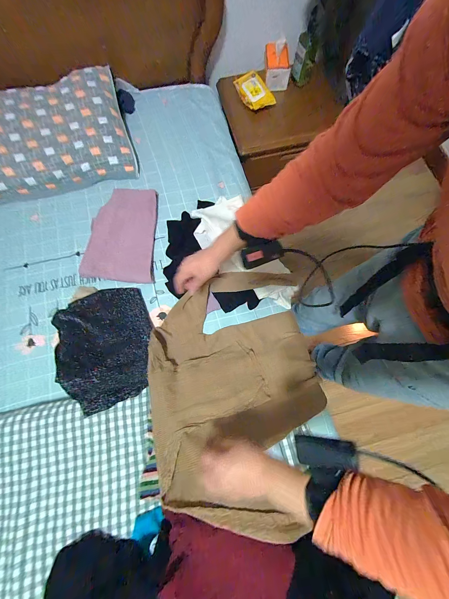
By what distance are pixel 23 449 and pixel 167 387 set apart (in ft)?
1.061

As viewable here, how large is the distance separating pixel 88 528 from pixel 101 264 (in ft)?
1.974

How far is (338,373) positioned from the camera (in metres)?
0.817

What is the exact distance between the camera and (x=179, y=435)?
17.88 inches

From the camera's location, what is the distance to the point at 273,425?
0.486m

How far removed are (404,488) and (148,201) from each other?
816 mm

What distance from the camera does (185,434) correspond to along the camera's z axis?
1.494 ft

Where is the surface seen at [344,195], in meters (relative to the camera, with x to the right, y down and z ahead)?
(0.145, -0.126, 0.277)

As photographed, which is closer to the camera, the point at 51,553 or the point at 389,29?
the point at 51,553

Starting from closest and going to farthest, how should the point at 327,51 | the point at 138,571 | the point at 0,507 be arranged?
the point at 138,571, the point at 0,507, the point at 327,51

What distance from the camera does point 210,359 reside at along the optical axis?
569 millimetres

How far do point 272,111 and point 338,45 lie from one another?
289mm

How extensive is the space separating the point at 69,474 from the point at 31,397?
0.709 ft

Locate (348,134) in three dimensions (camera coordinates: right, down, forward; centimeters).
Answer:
(12.7, -16.9, 23.5)

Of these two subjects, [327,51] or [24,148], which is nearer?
[24,148]

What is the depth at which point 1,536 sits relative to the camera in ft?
1.470

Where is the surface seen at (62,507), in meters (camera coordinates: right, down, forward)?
(-0.328, 0.420, 0.463)

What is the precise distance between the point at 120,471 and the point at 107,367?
0.217 metres

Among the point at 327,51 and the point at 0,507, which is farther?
the point at 327,51

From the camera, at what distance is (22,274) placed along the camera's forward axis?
0.672m

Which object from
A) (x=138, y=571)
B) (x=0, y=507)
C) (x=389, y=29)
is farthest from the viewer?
(x=389, y=29)

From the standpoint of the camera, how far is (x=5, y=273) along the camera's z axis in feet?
2.218

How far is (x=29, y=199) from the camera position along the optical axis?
760 millimetres
